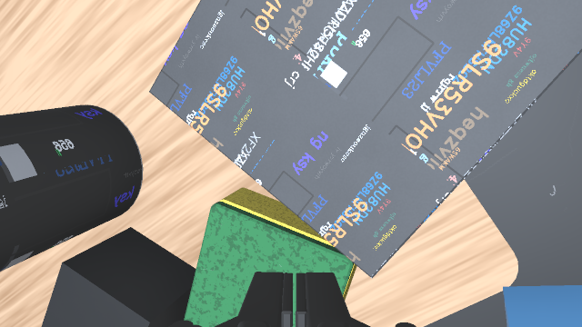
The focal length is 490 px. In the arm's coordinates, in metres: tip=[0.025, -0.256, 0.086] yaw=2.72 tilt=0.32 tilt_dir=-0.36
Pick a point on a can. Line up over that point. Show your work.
Can: pixel (62, 176)
Where the gripper would land: (342, 232)
Offset right in the image ≈ -0.121 m
Offset up in the image ≈ 0.016 m
Image right, in the arm's axes = (cos(yaw), sin(yaw)) = (cos(2.72), sin(2.72)) = (-0.912, 0.409)
Image up, in the arm's axes = (-sin(yaw), cos(yaw)) = (-0.409, -0.912)
Move = offset right × image right + offset up × image up = -0.121 × (-0.912, 0.409) + 0.016 × (-0.409, -0.912) = (0.104, -0.064) m
New position = tip + move = (0.025, -0.256) + (0.104, -0.064) = (0.129, -0.320) m
Distance to move = √(0.104² + (-0.064)²) = 0.122 m
Lined up to begin with (within 0.02 m)? 0.122 ≥ 0.02, so no
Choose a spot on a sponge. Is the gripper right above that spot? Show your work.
Sponge: pixel (251, 247)
Where the gripper would land: (342, 232)
Offset right in the image ≈ -0.044 m
Offset up in the image ≈ -0.016 m
Image right, in the arm's axes = (cos(yaw), sin(yaw)) = (cos(2.72), sin(2.72)) = (-0.912, 0.409)
Image up, in the arm's axes = (-sin(yaw), cos(yaw)) = (-0.409, -0.912)
Move = offset right × image right + offset up × image up = -0.044 × (-0.912, 0.409) + (-0.016) × (-0.409, -0.912) = (0.047, -0.003) m
New position = tip + move = (0.025, -0.256) + (0.047, -0.003) = (0.072, -0.259) m
Distance to move = √(0.047² + (-0.003)²) = 0.047 m
Lined up (within 0.02 m)? 0.047 ≥ 0.02, so no
